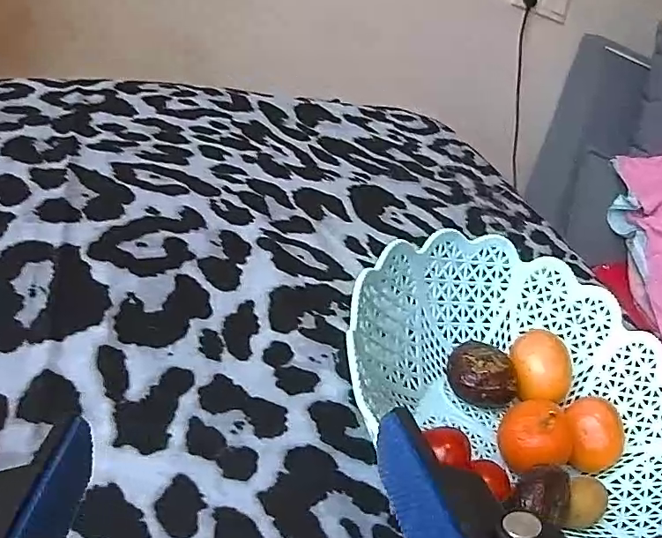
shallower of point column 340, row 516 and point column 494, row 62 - point column 340, row 516
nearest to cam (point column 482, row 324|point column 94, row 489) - point column 94, row 489
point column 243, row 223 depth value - 341 millimeters
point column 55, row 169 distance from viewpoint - 334 millimeters
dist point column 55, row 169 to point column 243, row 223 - 138 millimeters
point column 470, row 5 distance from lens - 1185 millimeters
